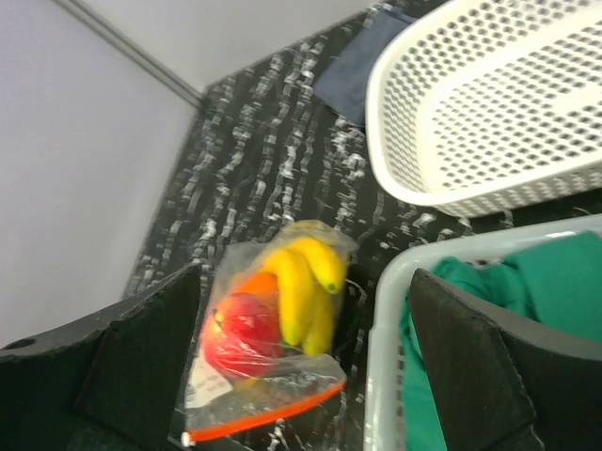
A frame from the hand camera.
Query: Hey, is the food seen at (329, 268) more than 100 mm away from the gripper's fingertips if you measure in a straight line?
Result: yes
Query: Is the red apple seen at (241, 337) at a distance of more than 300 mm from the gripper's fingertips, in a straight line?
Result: no
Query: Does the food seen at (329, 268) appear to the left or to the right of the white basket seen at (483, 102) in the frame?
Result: left
